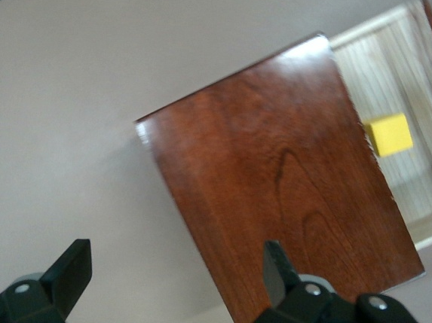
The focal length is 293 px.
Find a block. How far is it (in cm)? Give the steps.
Position in the image: (390, 135)
Edges: (383, 116), (396, 153)
Span in pixels = sqrt((396 - 383)^2 + (153 - 116)^2) = 39 px
Physical span ≈ 5.9 cm
Depth = focal length * physical span / span in pixels = 293 * 5.9 / 39 = 44.3 cm
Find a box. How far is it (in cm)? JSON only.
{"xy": [276, 173], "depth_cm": 37.3}
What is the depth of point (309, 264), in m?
0.384
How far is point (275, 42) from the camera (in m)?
0.564
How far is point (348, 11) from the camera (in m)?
0.554
